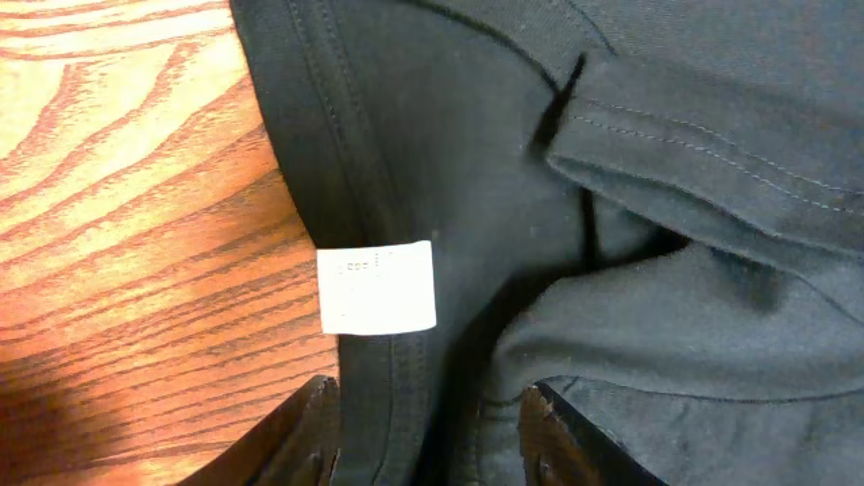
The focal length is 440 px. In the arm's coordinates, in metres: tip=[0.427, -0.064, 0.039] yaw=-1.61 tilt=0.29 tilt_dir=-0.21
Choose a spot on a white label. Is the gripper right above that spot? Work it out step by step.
White label: at (377, 286)
Going straight down, the gripper lands at: (424, 334)
Offset right in the image ~ -0.015 m
Offset up in the image ~ 0.015 m
Image right, in the arm's axes = (cos(yaw), sin(yaw)) = (cos(-1.61), sin(-1.61)) = (-0.039, -0.999)
Image up, in the arm's axes = (-sin(yaw), cos(yaw)) = (0.999, -0.039)
Move = offset right * image right + offset up * image up = -0.015 * (-0.039, -0.999) + 0.015 * (0.999, -0.039) = (0.016, 0.014) m
New position = tip + move = (0.427, -0.064) + (0.016, 0.014) = (0.443, -0.050) m
Length of the move = sqrt(0.016**2 + 0.014**2) = 0.021 m
Lined up (within 0.02 m)? 0.021 >= 0.02, so no
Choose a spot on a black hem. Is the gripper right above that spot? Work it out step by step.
Black hem: at (393, 392)
Going straight down, the gripper lands at: (424, 334)
Offset right in the image ~ -0.010 m
Offset up in the image ~ -0.019 m
Image right, in the arm's axes = (cos(yaw), sin(yaw)) = (cos(-1.61), sin(-1.61)) = (-0.039, -0.999)
Image up, in the arm's axes = (-sin(yaw), cos(yaw)) = (0.999, -0.039)
Move = offset right * image right + offset up * image up = -0.010 * (-0.039, -0.999) + (-0.019) * (0.999, -0.039) = (-0.019, 0.011) m
New position = tip + move = (0.427, -0.064) + (-0.019, 0.011) = (0.408, -0.053) m
Length of the move = sqrt((-0.019)**2 + 0.011**2) = 0.022 m
Lined up (within 0.02 m)? 0.022 >= 0.02, so no
